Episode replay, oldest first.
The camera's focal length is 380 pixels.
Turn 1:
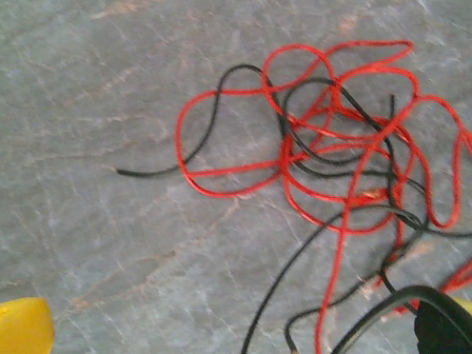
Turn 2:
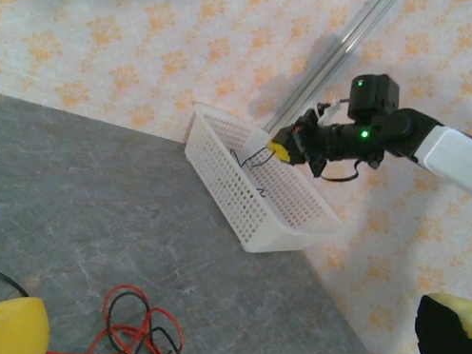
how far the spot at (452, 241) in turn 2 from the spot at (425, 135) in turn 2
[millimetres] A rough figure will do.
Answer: 305
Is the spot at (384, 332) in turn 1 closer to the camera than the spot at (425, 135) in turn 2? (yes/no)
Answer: Yes
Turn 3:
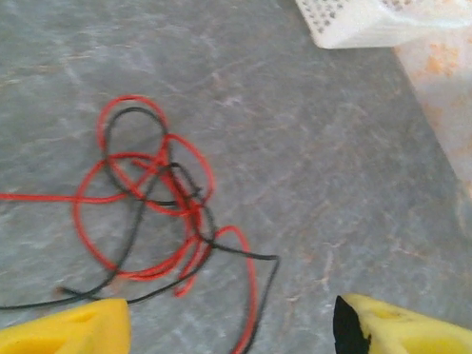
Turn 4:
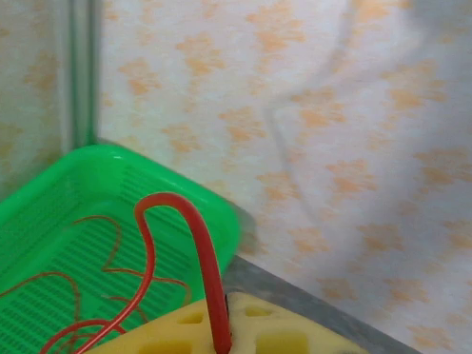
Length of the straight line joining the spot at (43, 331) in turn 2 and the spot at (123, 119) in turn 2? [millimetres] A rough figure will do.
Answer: 669
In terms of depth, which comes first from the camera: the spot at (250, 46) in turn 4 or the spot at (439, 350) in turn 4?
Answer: spot at (250, 46) in turn 4
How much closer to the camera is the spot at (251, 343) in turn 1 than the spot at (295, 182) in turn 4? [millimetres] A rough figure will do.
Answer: 230
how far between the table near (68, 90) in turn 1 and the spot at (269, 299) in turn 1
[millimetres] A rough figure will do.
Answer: 199
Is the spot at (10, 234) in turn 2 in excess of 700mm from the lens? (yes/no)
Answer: No
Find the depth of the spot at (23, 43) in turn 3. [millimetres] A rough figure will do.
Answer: 272
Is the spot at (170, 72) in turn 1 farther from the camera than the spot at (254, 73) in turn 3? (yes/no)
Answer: No
